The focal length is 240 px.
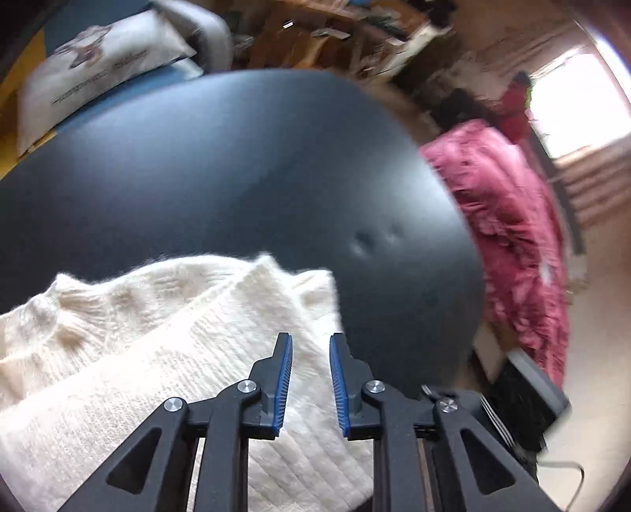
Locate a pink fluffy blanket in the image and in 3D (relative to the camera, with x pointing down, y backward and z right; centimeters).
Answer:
(509, 236), at (-11.9, -56.3, 62.2)

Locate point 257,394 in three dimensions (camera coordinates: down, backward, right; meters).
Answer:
(0.042, -0.076, -0.018)

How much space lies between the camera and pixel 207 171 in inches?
7.95

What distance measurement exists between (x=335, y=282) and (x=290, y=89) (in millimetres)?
289

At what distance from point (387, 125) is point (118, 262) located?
1.433 feet

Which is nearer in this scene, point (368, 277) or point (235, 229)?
point (235, 229)

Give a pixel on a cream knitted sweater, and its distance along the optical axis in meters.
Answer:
(166,335), 0.139 meters

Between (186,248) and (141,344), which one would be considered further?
(186,248)

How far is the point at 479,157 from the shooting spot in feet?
1.942

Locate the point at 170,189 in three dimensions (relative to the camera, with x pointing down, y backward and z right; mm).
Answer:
(-78, -183, -127)

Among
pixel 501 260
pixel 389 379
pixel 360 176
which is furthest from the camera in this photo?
pixel 501 260

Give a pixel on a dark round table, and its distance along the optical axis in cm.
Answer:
[221,166], 20.9 cm

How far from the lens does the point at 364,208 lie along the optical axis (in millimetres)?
270

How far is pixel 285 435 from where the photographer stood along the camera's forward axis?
0.466 feet

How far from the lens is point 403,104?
5.108 ft

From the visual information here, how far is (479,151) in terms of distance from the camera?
623 mm

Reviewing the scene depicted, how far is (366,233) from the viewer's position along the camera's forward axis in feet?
0.857

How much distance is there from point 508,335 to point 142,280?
3.692 feet

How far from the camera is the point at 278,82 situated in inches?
10.82

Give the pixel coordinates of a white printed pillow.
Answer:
(99, 67)

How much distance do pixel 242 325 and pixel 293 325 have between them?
3.6 centimetres
